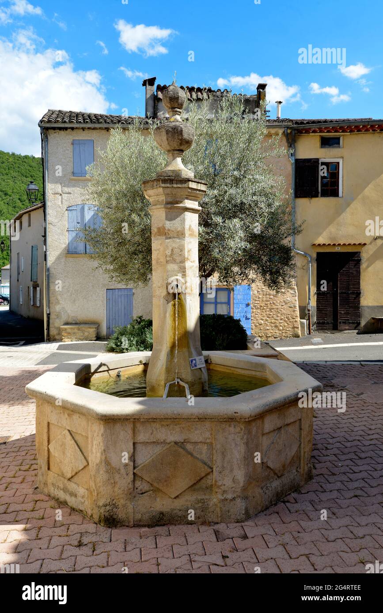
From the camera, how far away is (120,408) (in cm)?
375

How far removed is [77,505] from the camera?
13.5 feet

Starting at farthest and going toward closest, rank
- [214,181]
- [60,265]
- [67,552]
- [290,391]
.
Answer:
[60,265], [214,181], [290,391], [67,552]

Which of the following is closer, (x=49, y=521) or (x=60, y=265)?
(x=49, y=521)

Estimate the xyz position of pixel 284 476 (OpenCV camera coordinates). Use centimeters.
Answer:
(86, 157, 430)

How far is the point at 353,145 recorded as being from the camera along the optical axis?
56.3 feet

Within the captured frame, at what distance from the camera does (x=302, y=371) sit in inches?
205

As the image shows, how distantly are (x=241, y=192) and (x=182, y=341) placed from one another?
24.3 feet

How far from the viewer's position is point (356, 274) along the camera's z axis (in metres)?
17.4

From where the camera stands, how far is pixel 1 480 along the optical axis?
4.80m

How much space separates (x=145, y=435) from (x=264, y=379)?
2.36 meters

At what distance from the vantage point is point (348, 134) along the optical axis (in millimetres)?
17062

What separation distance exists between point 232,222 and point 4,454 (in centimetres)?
748

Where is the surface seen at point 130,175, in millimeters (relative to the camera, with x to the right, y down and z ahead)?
(-1534, -3331, 11828)

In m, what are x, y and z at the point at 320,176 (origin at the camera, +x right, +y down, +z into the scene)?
(4.73, -4.80, 17.17)

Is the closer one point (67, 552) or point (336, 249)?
point (67, 552)

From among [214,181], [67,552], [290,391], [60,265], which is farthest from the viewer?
[60,265]

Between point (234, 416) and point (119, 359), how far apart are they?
2.85 metres

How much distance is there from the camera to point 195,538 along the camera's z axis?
11.9 ft

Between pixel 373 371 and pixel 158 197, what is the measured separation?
7.31 metres

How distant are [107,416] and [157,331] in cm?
150

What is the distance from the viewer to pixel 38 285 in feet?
81.0
